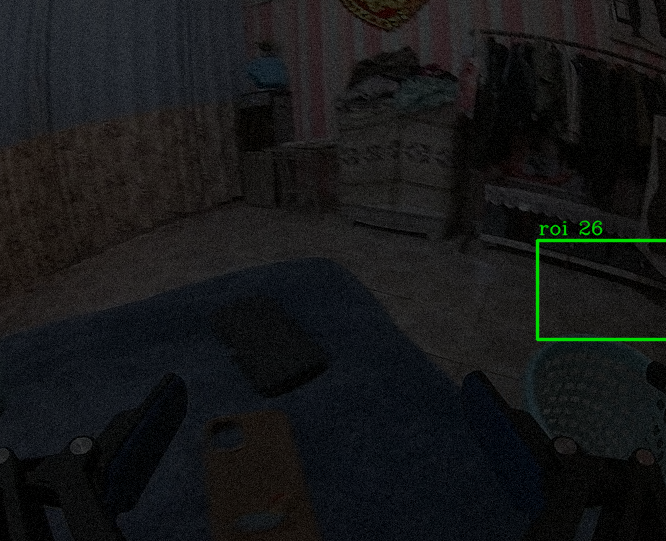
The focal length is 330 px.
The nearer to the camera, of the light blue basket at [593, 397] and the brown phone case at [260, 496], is the brown phone case.
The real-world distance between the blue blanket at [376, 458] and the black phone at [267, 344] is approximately 169mm.
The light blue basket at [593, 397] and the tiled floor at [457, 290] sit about 1147mm from each other.
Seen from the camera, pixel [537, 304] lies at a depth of 1335mm.
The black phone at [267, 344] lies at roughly 345mm from the camera.
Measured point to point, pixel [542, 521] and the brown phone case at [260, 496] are 213mm apart.
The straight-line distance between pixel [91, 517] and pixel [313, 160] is 2745mm.
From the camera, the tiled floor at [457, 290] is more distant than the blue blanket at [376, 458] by 1240mm.
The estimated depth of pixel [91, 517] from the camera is 37mm.
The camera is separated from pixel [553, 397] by 368mm.
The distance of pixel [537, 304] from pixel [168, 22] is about 3129mm.
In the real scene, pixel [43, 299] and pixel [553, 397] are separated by 2277mm, point to point.
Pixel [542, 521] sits 40mm from the camera.
